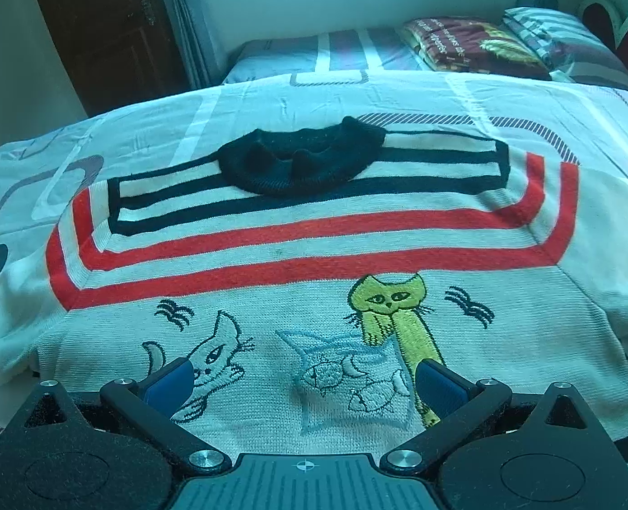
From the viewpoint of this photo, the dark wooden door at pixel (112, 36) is 1.435 metres away.
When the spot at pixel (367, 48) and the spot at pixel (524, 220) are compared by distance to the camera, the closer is the spot at pixel (524, 220).
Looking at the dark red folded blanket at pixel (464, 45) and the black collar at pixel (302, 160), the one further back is the dark red folded blanket.
